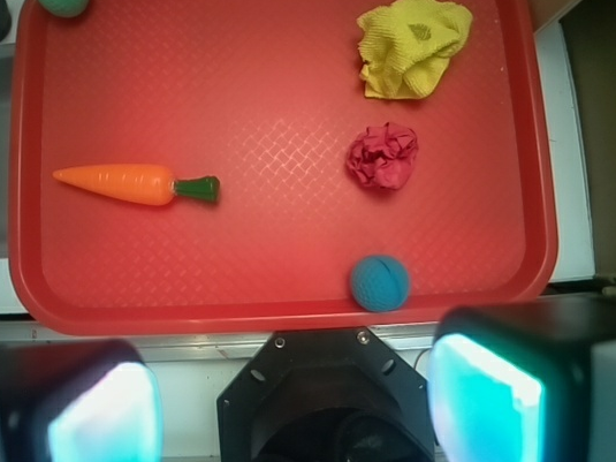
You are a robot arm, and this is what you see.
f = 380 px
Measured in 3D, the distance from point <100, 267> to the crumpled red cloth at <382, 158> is 221 millimeters.
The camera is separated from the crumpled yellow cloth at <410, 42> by 263 millimeters.
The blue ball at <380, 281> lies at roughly 261 millimeters from the camera.
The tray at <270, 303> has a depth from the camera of 279 millimeters.
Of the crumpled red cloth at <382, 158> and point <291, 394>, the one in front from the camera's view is point <291, 394>.
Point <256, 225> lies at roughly 281 millimeters from the camera.
